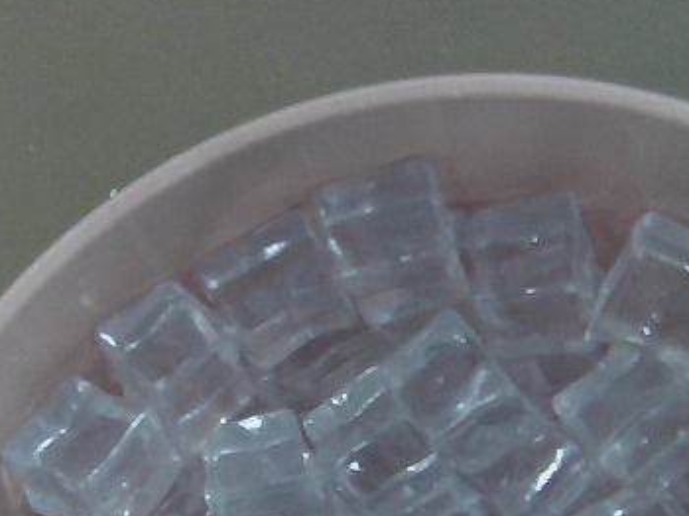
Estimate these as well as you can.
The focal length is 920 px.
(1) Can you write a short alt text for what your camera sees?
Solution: Clear, ice-like cubes piled in a pale pinkish round container.
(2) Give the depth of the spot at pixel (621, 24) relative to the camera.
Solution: about 25.5 centimetres
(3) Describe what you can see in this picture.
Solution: A close, slightly blurry view shows part of a round, pale container holding many shiny transparent cubes, with a plain grey-green surface behind it.
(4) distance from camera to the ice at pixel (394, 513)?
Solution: about 18.1 centimetres
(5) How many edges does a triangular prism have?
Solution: Nine edges
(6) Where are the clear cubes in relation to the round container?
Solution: The clear cubes are inside the round container.
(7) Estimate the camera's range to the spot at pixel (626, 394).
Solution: about 17.6 centimetres
